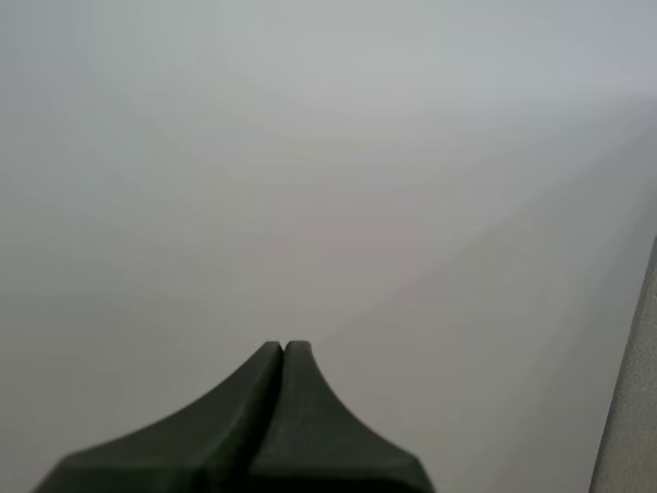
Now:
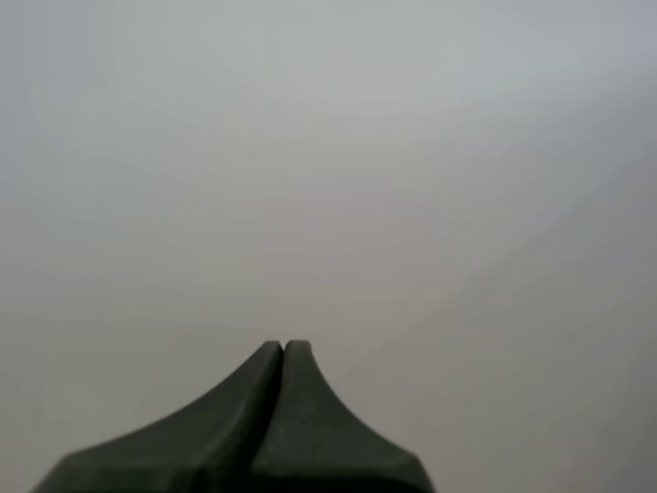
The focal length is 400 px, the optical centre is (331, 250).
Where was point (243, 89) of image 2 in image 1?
[69, 43]
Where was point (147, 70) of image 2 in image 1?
out of view
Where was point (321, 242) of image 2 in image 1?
[175, 267]
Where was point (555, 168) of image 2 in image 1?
[456, 205]
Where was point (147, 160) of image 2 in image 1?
out of view
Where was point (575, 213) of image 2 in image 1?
[470, 254]
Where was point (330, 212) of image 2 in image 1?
[189, 228]
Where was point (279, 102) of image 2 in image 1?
[126, 71]
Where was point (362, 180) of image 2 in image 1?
[236, 192]
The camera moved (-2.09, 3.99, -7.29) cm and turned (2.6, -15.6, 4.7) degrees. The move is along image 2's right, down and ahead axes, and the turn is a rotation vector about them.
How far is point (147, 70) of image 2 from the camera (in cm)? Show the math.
Same point in image 1: out of view, so can't triangulate
Estimated depth ≈ 36.3 cm
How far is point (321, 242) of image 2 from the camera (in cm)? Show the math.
Same point in image 1: (175, 267)
Lens distortion: small
Corrected for the turn = (175, 267) rotated by (-2.6, 15.6, -4.7) degrees = (293, 291)
Parallax in y = 291 − 242 = 49 px
Pixels from centre = 291 − 250 = 41 px
Depth = (focal length × move down − pixels from centre × move ahead) / parallax = (400 × 3.99 − 41 × (-7.29)) / 49 = (1596 − (-298.89)) / 49 = 1894.89 / 49 = 38.7 cm
